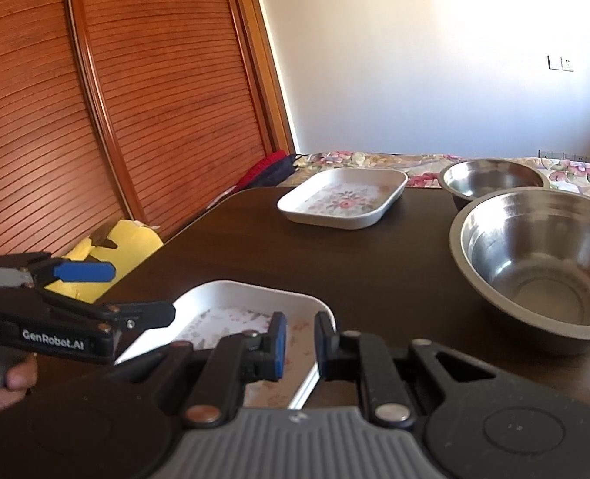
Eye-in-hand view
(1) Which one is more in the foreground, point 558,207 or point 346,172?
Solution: point 558,207
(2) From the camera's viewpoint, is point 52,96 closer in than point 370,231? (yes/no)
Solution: No.
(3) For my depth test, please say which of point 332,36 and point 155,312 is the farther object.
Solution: point 332,36
